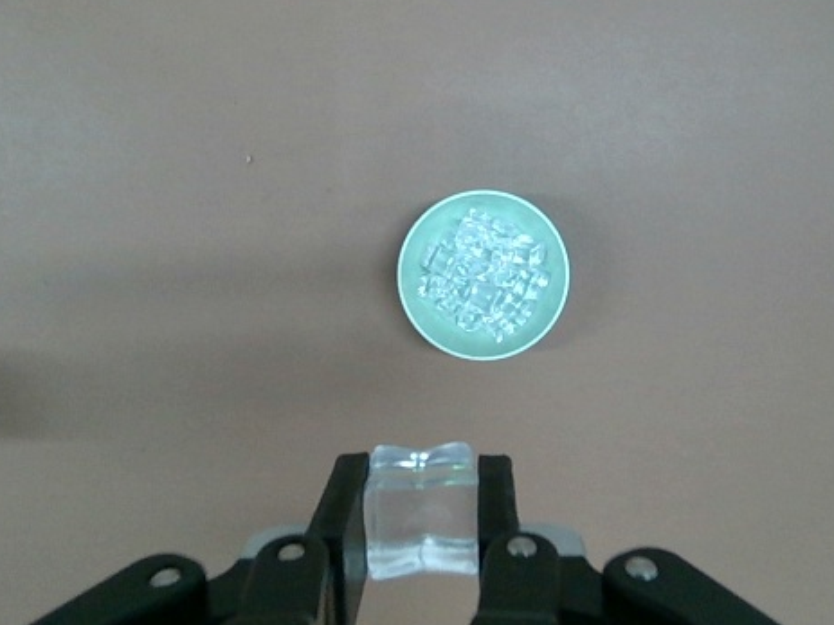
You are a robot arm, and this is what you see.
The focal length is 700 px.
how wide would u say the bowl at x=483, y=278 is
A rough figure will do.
~5 inches

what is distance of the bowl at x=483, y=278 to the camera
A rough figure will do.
~23 inches

